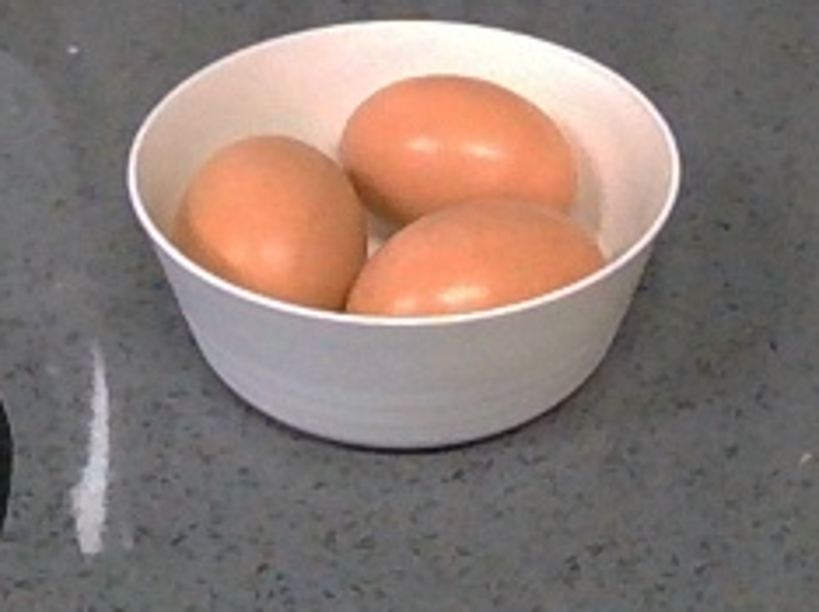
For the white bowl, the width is 10.7 centimetres.
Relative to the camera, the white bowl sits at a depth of 26.5 centimetres.
